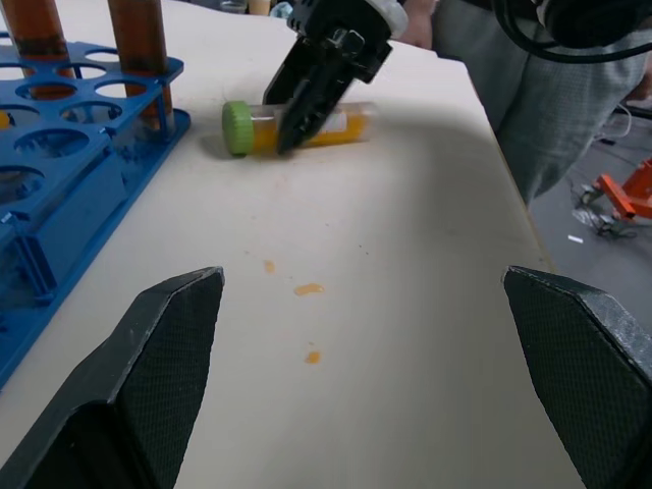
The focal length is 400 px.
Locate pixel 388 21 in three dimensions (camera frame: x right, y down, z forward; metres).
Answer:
(0.037, -0.135, 0.241)

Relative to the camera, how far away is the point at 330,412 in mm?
143

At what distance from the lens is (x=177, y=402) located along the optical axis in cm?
7.3

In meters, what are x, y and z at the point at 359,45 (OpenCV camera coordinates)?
(0.019, -0.120, 0.239)

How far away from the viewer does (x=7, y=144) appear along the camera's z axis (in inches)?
6.73

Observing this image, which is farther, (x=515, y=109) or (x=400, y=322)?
(x=515, y=109)

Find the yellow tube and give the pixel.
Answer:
(352, 127)

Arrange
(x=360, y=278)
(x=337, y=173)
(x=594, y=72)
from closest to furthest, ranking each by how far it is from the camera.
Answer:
(x=360, y=278) → (x=337, y=173) → (x=594, y=72)

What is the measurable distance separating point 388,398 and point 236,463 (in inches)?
2.29

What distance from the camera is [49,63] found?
24.1 centimetres

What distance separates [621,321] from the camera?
67mm

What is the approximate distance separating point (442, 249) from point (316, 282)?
0.261ft

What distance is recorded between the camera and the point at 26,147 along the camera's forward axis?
0.584ft

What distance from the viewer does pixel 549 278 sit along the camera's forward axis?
8.6cm

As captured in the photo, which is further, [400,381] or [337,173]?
[337,173]

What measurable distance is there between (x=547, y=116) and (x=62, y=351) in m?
0.798

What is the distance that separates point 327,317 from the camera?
178 mm

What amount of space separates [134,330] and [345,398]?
0.101 meters
